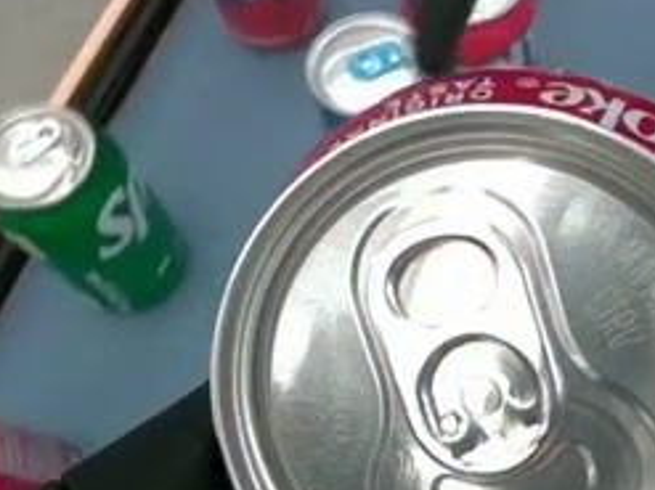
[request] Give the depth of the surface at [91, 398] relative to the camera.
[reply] about 48.4 centimetres
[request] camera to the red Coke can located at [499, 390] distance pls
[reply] about 9.0 centimetres
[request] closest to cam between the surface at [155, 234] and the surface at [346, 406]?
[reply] the surface at [346, 406]
